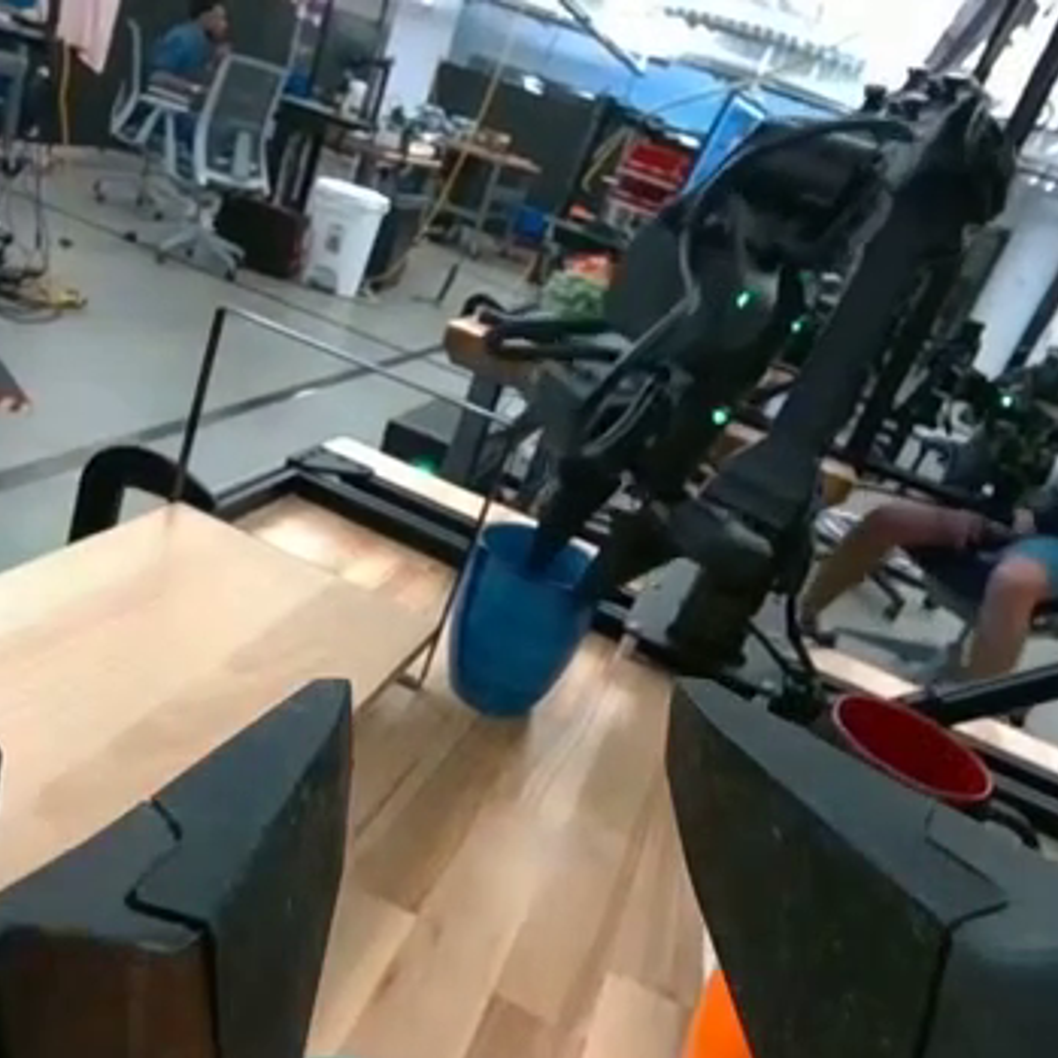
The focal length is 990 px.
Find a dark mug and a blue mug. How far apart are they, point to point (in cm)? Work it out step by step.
Dark mug: at (956, 768), depth: about 51.2 cm
Blue mug: at (519, 622), depth: about 58.9 cm
Gap across the image: about 23.4 cm
Depth gap = 58.9 - 51.2 = 7.7 cm
Distance = sqrt(gap across the image^2 + depth gap^2) = sqrt(23.4^2 + 7.7^2) = 24.6 cm
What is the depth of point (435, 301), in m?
5.22
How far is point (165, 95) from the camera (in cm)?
474.8
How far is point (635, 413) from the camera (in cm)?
50.8
